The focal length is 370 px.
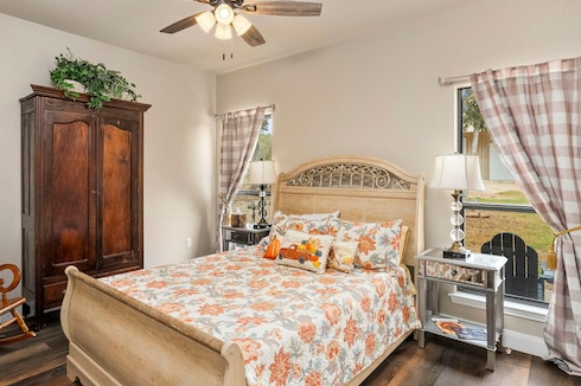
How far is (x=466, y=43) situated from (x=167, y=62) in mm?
3470

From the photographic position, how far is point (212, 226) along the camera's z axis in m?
5.35

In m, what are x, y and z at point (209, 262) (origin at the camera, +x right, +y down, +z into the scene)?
(-0.71, 0.60, 3.21)

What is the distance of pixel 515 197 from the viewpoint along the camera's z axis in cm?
306

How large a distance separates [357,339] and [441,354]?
1011mm

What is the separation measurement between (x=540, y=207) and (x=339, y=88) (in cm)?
218

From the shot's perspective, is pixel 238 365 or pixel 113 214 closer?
pixel 238 365

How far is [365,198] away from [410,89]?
1115mm

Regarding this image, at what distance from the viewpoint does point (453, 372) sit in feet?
8.72

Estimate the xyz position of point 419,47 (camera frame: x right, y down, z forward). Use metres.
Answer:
(1.20, -1.36, 3.45)

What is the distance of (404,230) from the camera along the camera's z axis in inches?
127

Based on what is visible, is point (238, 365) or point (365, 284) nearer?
point (238, 365)

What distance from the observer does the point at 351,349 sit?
89.8 inches

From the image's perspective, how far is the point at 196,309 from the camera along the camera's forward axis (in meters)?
2.12

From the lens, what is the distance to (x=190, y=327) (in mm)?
1588

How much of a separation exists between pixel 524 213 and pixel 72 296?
347cm

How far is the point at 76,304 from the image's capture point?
2.47m

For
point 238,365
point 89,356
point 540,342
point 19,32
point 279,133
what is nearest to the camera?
point 238,365

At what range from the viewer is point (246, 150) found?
15.6ft

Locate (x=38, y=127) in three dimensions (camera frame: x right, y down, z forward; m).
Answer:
(-2.22, -0.58, 3.18)

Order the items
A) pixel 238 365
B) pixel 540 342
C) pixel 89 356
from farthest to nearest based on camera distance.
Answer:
pixel 540 342, pixel 89 356, pixel 238 365

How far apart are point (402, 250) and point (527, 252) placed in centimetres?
97

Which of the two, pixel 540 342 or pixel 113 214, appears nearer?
pixel 540 342
